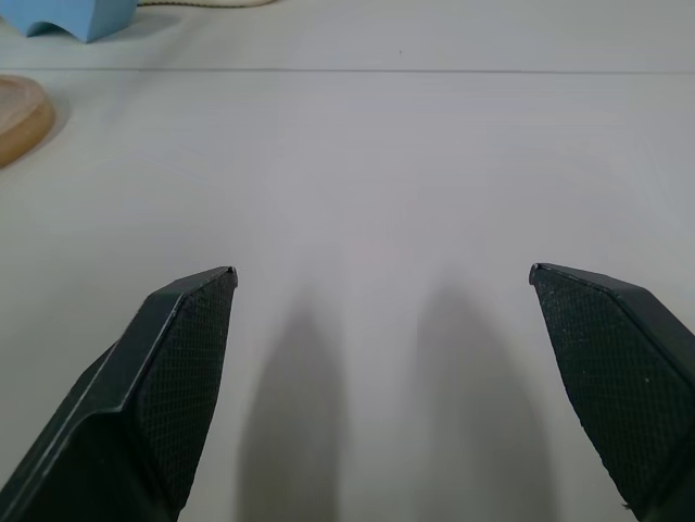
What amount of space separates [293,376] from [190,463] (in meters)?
0.05

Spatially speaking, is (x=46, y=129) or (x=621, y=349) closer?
(x=621, y=349)

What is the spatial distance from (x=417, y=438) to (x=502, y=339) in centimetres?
3.8

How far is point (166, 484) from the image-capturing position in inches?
2.49

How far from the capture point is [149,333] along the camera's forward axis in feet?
0.21

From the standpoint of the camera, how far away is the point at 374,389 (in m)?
0.12

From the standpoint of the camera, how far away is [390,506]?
0.10m

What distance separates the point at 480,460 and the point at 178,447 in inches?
2.75

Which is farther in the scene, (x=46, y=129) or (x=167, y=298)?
(x=46, y=129)

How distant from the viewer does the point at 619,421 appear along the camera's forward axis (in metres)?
0.07

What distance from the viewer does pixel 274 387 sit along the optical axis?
0.381 feet

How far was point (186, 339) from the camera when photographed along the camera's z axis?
0.07 meters

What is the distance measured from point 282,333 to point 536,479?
0.07 m

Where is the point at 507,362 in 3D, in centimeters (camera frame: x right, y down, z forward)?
(4.5, 2.8, 11.6)

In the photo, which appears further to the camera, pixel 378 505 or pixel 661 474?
pixel 378 505

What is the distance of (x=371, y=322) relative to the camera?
13.0 cm

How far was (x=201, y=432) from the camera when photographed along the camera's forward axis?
76mm

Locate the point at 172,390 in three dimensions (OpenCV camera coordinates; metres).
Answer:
(-0.026, 0.020, 0.066)

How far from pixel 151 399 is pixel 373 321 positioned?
79 mm

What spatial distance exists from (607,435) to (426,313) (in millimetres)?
63

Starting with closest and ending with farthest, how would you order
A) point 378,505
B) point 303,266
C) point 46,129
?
point 378,505
point 303,266
point 46,129

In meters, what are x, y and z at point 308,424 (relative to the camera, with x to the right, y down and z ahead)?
(-0.008, 0.042, 0.109)

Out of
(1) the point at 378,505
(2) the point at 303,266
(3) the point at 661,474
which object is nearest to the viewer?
(3) the point at 661,474
